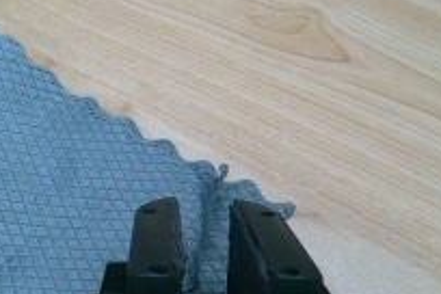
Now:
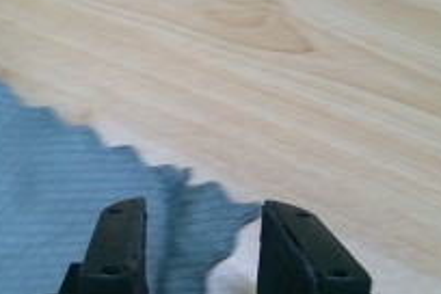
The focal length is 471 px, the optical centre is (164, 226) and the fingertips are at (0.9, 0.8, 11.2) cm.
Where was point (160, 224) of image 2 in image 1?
[195, 218]
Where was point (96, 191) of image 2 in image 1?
[133, 181]
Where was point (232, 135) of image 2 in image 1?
[267, 137]
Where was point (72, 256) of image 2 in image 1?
[108, 241]
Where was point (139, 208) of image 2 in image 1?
[174, 208]
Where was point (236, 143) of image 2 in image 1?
[271, 145]
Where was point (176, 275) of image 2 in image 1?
[206, 267]
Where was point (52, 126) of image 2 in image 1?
[94, 116]
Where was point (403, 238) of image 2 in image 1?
[430, 248]
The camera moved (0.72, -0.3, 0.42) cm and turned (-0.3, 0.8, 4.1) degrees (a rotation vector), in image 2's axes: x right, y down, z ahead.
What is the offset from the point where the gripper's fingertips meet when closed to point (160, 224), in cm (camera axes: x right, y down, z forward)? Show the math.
Match in image 1: (195, 218)
Lens distortion: small
Corrected for the turn = (195, 218) rotated by (0.3, -0.8, -4.1) degrees = (188, 214)
Parallax in x = 188 - 160 = 28 px
Pixels from centre = 188 - 164 = 24 px
Depth = (focal length * move right - pixels from centre * move ahead) / parallax = (471 * 0.72 - 24 * 0.42) / 28 = (339.12 - 10.08) / 28 = 329.04 / 28 = 11.8 cm
Right of the camera = (x - centre x) * depth / focal length = (160 - 164) * 11.8 / 471 = -0.1 cm
Down from the camera = (y - centre y) * depth / focal length = (224 - 226) * 11.8 / 471 = -0.1 cm
From the fingertips = (right, down, depth) - fingertips = (-0.1, -0.1, 11.8) - (0.9, 0.8, 11.2) = (-1.0, -0.9, 0.6) cm
Would the fingertips close on that exact spot? maybe
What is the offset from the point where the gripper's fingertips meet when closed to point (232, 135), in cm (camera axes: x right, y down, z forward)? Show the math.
Match in image 1: (267, 137)
Lens distortion: small
Corrected for the turn = (267, 137) rotated by (0.3, -0.8, -4.1) degrees = (254, 128)
Parallax in x = 254 - 232 = 22 px
Pixels from centre = 254 - 164 = 90 px
Depth = (focal length * move right - pixels from centre * move ahead) / parallax = (471 * 0.72 - 90 * 0.42) / 22 = (339.12 - 37.8) / 22 = 301.32 / 22 = 13.7 cm
Right of the camera = (x - centre x) * depth / focal length = (232 - 164) * 13.7 / 471 = 2.0 cm
Down from the camera = (y - centre y) * depth / focal length = (135 - 226) * 13.7 / 471 = -2.6 cm
From the fingertips = (right, down, depth) - fingertips = (2.0, -2.6, 13.7) - (0.9, 0.8, 11.2) = (1.1, -3.4, 2.5) cm
Would the fingertips close on that exact spot? no
